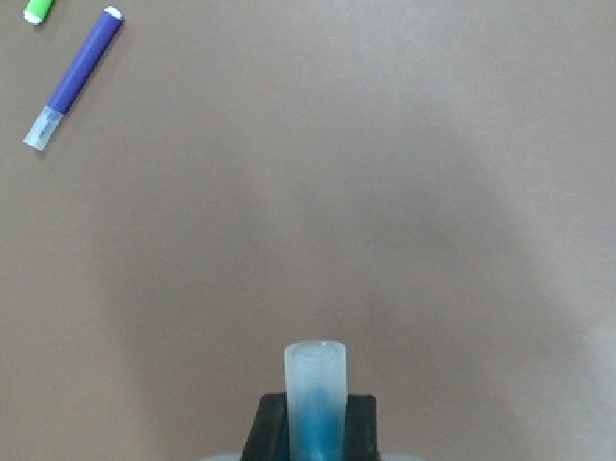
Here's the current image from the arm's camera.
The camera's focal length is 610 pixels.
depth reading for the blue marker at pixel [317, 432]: 6 inches
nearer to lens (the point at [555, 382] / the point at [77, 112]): the point at [555, 382]
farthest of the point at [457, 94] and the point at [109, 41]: the point at [109, 41]
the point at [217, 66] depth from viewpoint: 18 inches
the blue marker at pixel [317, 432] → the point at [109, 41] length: 18 inches
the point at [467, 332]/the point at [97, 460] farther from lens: the point at [97, 460]
